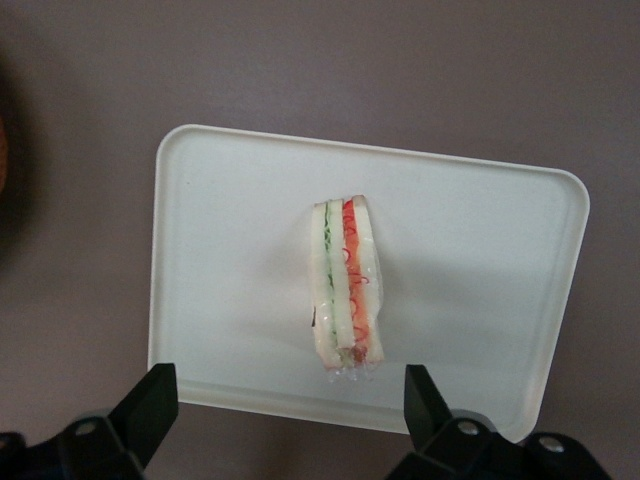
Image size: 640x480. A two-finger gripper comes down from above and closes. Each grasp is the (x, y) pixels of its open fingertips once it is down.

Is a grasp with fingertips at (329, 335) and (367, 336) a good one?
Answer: No

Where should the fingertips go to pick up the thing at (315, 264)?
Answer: [[299, 283], [393, 279]]

